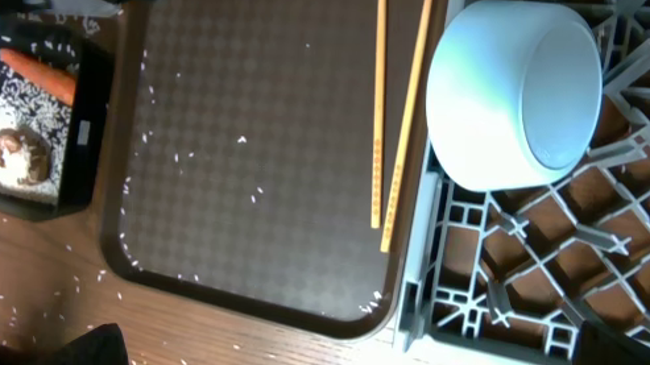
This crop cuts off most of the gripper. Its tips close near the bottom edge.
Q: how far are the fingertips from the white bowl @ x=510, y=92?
0.168 metres

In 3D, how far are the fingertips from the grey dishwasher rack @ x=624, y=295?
0.286 metres

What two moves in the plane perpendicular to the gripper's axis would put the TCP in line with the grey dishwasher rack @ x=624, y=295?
0.191 metres to the right; 0.116 metres down

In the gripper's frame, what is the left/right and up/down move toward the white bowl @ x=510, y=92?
0.077 metres to the right; 0.032 metres up

